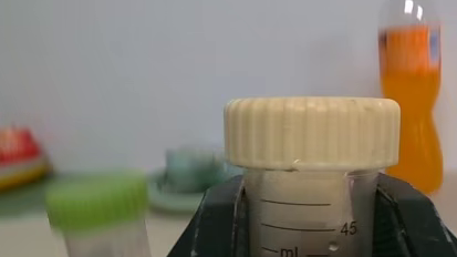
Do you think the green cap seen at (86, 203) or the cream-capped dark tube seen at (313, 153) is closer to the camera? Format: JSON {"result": "cream-capped dark tube"}
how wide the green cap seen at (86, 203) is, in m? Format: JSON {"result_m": 0.032}
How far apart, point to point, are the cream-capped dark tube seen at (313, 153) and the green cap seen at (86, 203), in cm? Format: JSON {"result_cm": 9.3}
